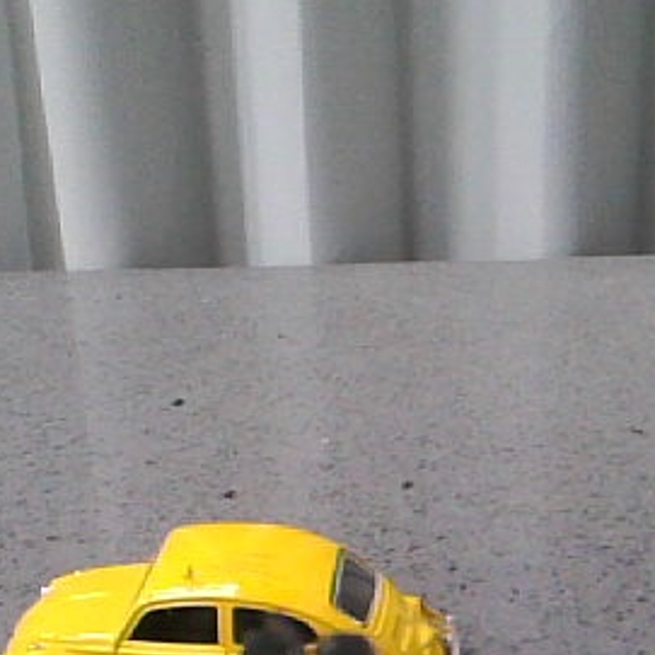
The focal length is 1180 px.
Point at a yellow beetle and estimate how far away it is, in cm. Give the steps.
Pixel: (117, 644)
Opposite edges: (9, 639), (444, 616)
Span in pixels = sqrt((444 - 9)^2 + (639 - 616)^2) = 436 px
Real span ≈ 10.5 cm
Depth = focal length * real span / span in pixels = 1180 * 10.5 / 436 = 28.4 cm
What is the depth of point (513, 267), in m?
0.647
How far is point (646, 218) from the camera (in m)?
0.667
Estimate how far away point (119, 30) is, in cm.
64.5
